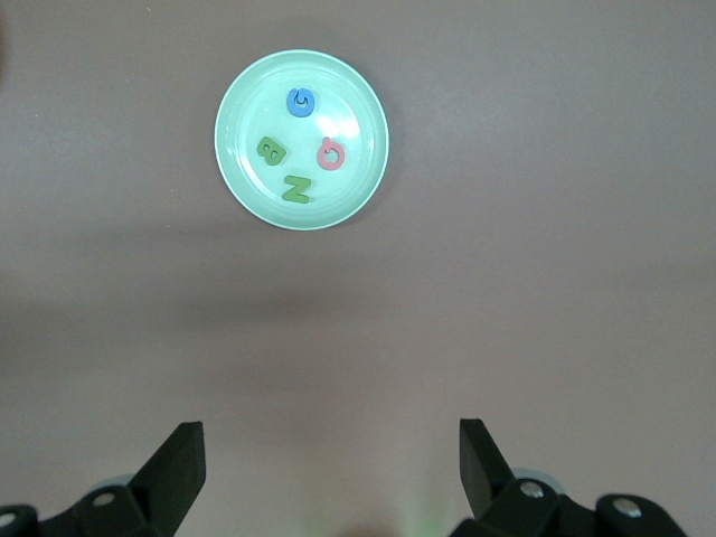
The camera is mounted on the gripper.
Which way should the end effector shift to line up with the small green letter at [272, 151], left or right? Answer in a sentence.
The answer is left.

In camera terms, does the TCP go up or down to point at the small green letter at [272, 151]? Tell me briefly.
Should be up.

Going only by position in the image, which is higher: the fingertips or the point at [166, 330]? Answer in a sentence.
In the image, the point at [166, 330] appears higher than the fingertips.

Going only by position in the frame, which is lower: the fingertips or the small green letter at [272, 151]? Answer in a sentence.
In the frame, the fingertips appear lower than the small green letter at [272, 151].

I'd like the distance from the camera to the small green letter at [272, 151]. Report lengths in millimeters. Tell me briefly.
Around 510 millimeters.

